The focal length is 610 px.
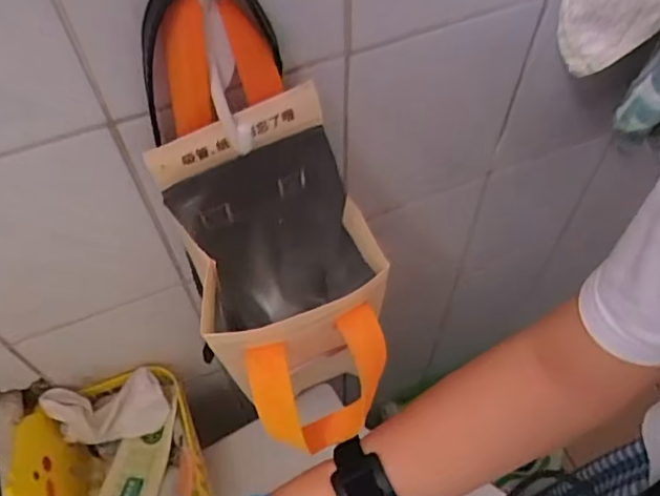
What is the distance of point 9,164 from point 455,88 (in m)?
0.315

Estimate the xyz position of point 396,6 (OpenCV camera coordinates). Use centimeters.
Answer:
(4.2, -15.1, 38.1)

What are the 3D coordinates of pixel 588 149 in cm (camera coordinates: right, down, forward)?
(26.4, -10.0, 62.1)

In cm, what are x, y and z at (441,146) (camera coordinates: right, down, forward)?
(9.6, -8.8, 52.5)

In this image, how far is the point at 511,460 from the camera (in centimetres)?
41.4

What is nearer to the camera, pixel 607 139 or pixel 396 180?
pixel 396 180

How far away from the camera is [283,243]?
57.7 centimetres

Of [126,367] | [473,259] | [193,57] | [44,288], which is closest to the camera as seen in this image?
[193,57]

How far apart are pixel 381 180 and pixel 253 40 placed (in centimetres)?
23.0

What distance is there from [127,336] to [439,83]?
13.96 inches

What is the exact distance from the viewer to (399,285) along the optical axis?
71.6cm

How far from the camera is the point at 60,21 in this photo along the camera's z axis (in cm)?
30.0

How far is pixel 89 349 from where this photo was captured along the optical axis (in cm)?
55.2

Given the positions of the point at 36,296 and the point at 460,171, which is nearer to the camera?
the point at 36,296

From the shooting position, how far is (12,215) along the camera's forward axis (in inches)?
15.46

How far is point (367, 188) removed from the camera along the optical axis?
1.777 feet

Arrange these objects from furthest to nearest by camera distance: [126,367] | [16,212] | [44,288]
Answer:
[126,367], [44,288], [16,212]

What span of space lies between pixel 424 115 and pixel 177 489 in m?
0.411

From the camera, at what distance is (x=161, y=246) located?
0.481m

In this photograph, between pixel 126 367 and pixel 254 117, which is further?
pixel 126 367

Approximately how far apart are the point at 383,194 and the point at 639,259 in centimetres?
25.6

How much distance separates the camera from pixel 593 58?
15.65 inches

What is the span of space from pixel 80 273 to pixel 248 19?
0.822 ft
